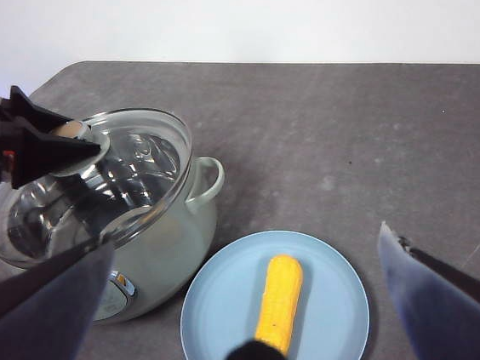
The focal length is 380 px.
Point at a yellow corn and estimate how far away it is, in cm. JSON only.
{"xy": [285, 271], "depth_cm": 41.9}
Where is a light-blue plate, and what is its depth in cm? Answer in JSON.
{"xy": [222, 303], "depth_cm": 44.3}
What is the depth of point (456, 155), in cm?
54.7
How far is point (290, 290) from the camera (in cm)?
40.6
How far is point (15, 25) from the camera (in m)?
1.019
